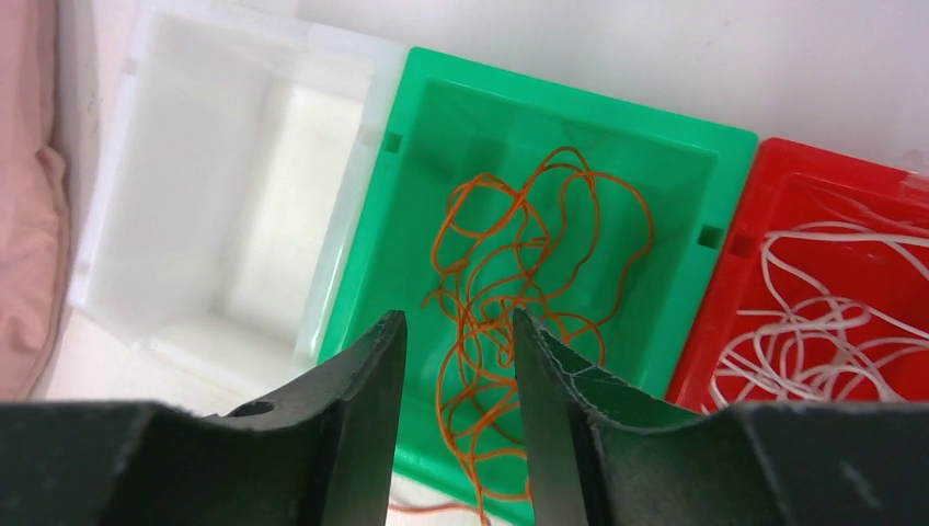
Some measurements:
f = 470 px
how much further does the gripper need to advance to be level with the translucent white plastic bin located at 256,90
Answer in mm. Looking down the gripper's axis, the fingertips are behind the translucent white plastic bin located at 256,90 by 155 millimeters.
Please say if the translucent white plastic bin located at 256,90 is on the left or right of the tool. To center on the translucent white plastic bin located at 256,90, the arm must translate left.
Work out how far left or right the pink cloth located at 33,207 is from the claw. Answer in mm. The lateral shift required before the jaws line up with the pink cloth located at 33,207 is 249 millimeters to the left.
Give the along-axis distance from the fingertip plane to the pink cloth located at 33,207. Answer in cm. Along the tool axis, the pink cloth located at 33,207 sits beyond the tool tip by 11.7 centimeters.
